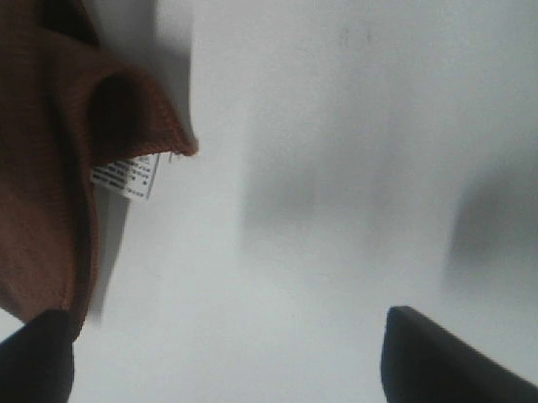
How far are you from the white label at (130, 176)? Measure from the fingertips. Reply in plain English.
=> The gap between the jaw tips and the white label at (130, 176) is about 0.089 m.
